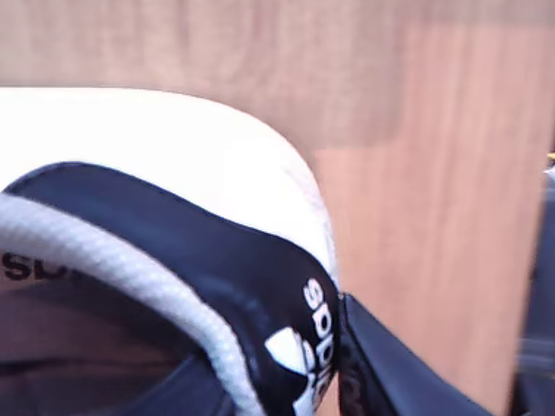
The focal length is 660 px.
does the spot at (x=486, y=125) sit closer to the lens than the spot at (x=157, y=239) does no
Depth to the spot at (x=259, y=381), please. 0.100 m
The spot at (x=377, y=134) and the spot at (x=325, y=290): which of them is farther from the lens? the spot at (x=377, y=134)
From this vantage point, how far off is the spot at (x=293, y=287)? 0.116 m
For the log: distance between the spot at (x=325, y=290) and the spot at (x=486, y=125)? 0.081 m
Estimate how far the spot at (x=157, y=239) lies from the spot at (x=337, y=151) in the physical scene. 0.080 m
Report the depth value at the spot at (x=337, y=151). 0.183 m
